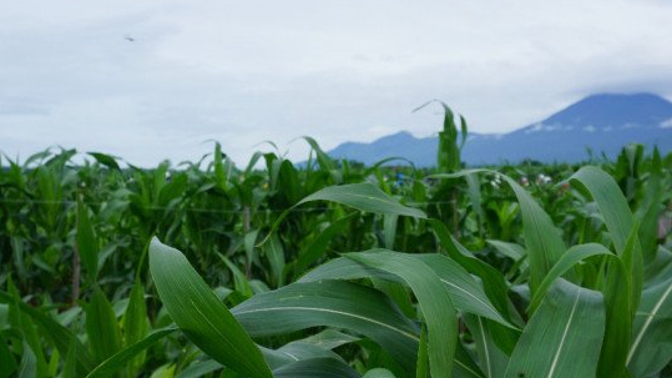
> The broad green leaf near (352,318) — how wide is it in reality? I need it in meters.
0.09
